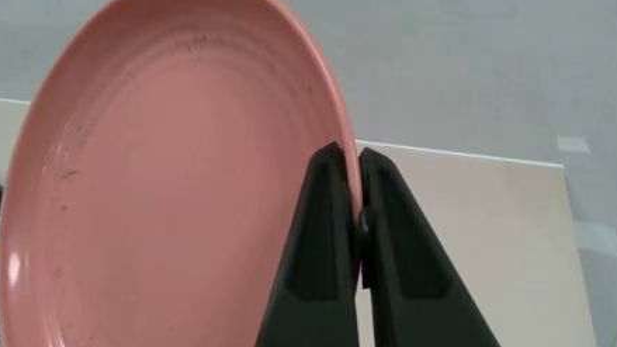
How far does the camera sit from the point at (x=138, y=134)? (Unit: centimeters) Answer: 18.0
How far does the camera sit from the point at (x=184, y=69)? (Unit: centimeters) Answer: 17.1
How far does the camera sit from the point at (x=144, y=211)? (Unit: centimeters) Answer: 17.7
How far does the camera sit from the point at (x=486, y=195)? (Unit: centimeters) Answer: 57.7
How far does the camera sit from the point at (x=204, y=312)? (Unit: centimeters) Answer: 15.8
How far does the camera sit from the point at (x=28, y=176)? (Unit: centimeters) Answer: 19.1
